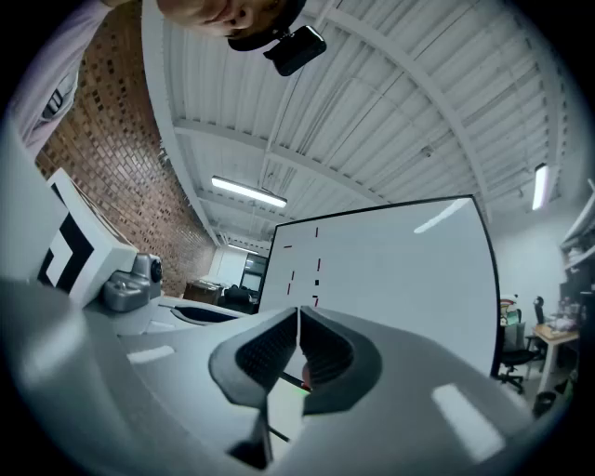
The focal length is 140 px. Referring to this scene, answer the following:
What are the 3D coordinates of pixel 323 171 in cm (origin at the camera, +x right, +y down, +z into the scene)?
(33.6, -89.8, 173.7)

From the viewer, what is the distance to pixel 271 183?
2.269 m

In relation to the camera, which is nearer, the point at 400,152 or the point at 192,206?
the point at 400,152

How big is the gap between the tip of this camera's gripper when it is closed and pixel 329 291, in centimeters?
57.2

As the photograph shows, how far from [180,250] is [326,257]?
123.19 inches

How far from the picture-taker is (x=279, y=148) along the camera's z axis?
1572 millimetres

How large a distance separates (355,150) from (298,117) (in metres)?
0.766

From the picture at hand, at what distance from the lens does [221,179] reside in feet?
5.677

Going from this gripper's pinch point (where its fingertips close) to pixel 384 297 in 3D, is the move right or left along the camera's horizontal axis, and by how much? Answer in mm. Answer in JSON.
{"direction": "right", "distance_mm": 347}

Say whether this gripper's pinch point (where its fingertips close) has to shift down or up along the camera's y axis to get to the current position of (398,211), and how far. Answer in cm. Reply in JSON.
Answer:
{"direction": "up", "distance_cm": 18.5}

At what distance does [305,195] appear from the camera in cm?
244.9

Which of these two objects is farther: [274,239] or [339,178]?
[339,178]

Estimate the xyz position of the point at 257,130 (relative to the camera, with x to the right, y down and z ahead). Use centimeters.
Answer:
(-50.4, -132.1, 142.0)

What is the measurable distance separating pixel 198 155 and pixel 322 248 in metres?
2.460

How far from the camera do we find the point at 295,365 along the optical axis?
544 mm

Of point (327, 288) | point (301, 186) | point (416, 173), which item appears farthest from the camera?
point (301, 186)

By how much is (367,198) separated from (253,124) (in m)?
1.843

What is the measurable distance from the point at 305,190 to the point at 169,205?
87.90 inches

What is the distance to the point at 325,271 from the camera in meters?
0.677

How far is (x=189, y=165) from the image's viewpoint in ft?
6.439

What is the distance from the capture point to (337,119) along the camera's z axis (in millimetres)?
1176

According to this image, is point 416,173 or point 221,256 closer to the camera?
point 416,173

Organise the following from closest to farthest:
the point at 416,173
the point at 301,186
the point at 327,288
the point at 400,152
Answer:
the point at 327,288 → the point at 400,152 → the point at 416,173 → the point at 301,186

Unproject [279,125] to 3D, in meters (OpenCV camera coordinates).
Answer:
(-0.218, -1.287, 1.333)

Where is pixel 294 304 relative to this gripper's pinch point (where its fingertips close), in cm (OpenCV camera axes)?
(-1.6, 28.8, 58.9)

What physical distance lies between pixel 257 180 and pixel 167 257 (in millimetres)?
2135

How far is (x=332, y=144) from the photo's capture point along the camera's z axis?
148.0 centimetres
